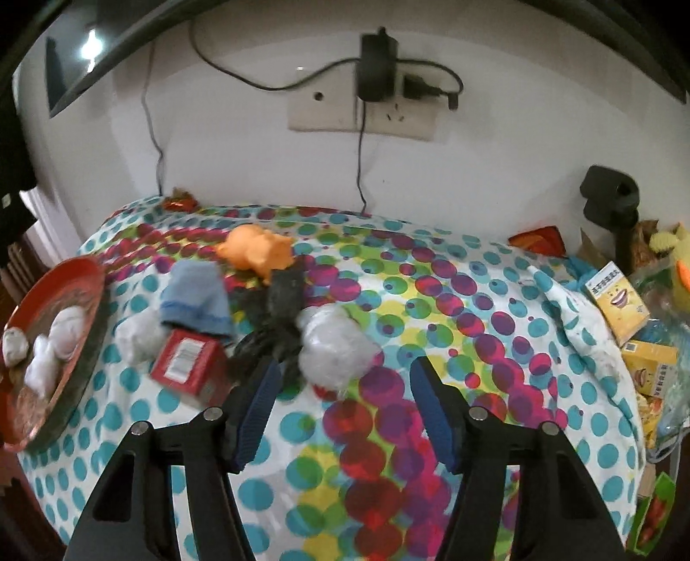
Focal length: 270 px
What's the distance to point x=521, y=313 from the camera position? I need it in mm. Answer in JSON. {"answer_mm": 228}
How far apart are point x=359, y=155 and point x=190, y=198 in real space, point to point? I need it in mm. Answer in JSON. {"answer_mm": 300}
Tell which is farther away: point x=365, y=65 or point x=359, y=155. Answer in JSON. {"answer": "point x=359, y=155"}
